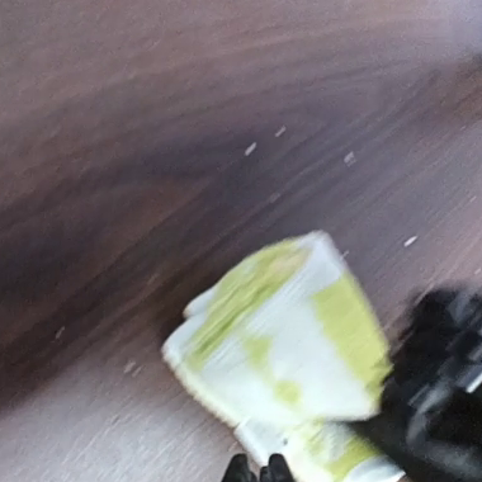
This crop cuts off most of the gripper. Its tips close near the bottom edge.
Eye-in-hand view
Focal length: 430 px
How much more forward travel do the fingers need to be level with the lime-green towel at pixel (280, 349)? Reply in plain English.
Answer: Projected onto the approach axis, the distance from the fingertips to the lime-green towel comes to 50 mm.
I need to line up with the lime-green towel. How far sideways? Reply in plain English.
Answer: Relative to the jaws, the side-to-side position of the lime-green towel is 8 mm to the right.
